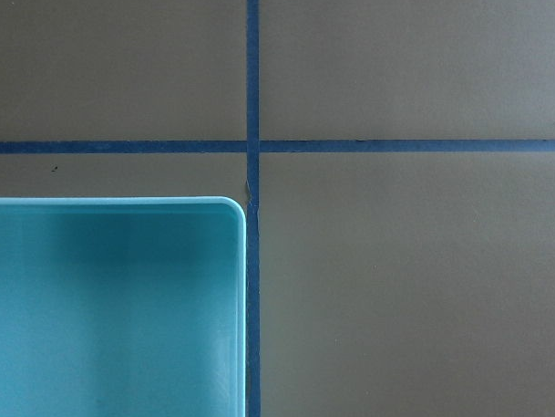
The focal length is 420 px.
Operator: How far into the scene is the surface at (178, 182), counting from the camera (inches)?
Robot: about 13.8 inches
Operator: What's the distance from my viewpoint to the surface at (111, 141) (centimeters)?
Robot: about 34.8 centimeters
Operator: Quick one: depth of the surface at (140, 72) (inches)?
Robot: about 13.7 inches
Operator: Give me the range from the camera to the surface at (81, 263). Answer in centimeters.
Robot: about 34.4 centimeters
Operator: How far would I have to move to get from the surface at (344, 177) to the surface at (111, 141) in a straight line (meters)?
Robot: about 0.194 meters
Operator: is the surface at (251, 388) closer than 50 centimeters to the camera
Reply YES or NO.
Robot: YES
